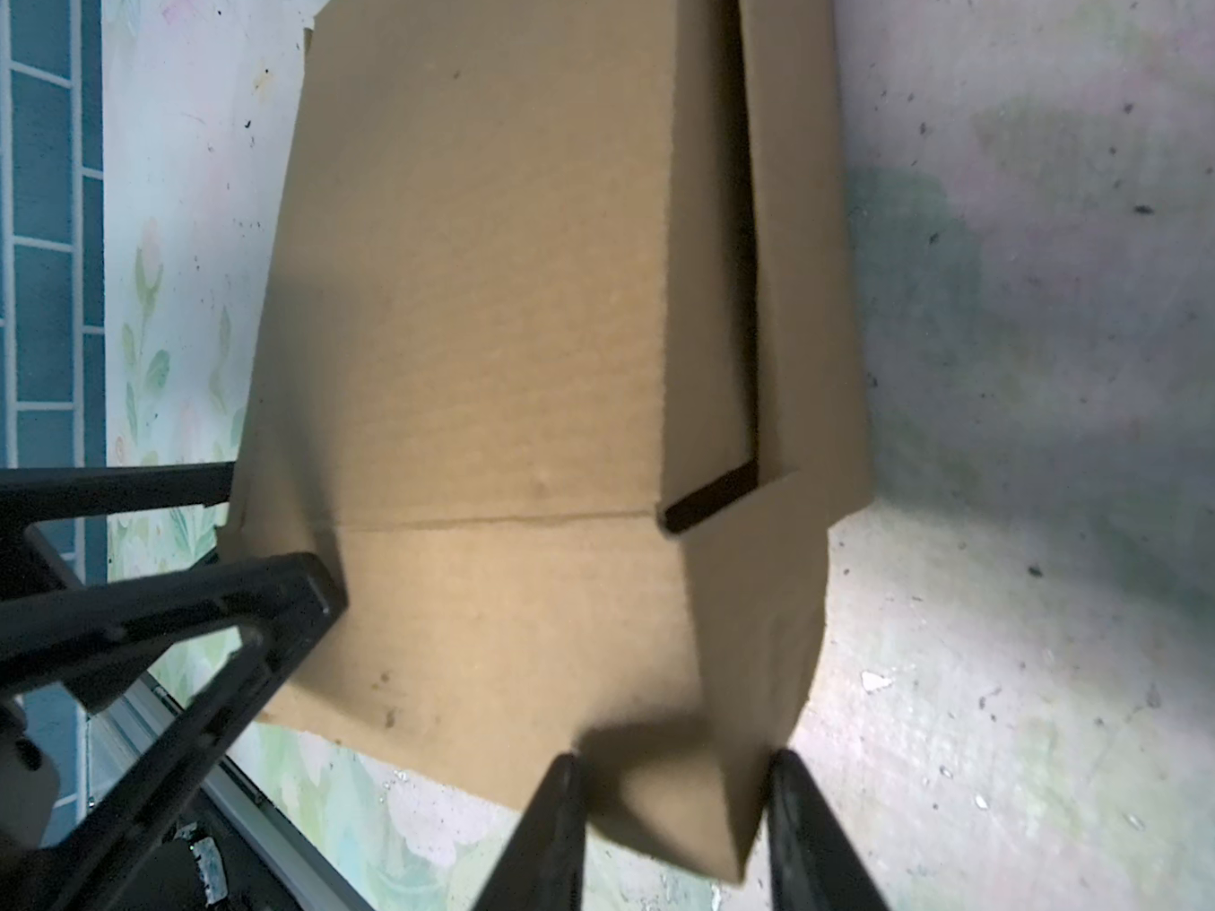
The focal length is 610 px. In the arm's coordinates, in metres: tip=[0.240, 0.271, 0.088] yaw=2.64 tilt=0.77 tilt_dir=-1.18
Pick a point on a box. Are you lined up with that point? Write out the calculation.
Box: at (559, 420)
Spot straight below the gripper: (661, 785)
Offset right in the image ~ -0.013 m
Offset up in the image ~ 0.053 m
Image right, in the arm's axes = (cos(yaw), sin(yaw)) = (cos(2.64), sin(2.64)) = (-0.877, 0.481)
Image up, in the arm's axes = (-sin(yaw), cos(yaw)) = (-0.481, -0.877)
Move = offset right * image right + offset up * image up = -0.013 * (-0.877, 0.481) + 0.053 * (-0.481, -0.877) = (-0.014, -0.053) m
Goal = tip + move = (0.240, 0.271) + (-0.014, -0.053) = (0.226, 0.218) m
Length of the move = sqrt((-0.014)**2 + (-0.053)**2) = 0.055 m
Lined up (within 0.02 m)? 0.055 >= 0.02, so no
